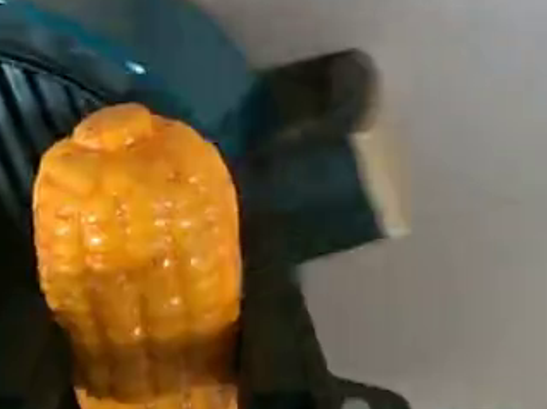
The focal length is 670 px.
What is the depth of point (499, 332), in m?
0.335
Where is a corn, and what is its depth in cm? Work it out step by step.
Position in the image: (141, 256)
Opposite edges: (50, 315), (239, 305)
Apparent size = √((239 − 50)² + (315 − 305)²) = 189 px
True size ≈ 3.6 cm
Depth = focal length × true size ÷ apparent size = 670 × 3.6 ÷ 189 = 12.8 cm
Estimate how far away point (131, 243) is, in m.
0.119
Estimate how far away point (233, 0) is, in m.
0.306
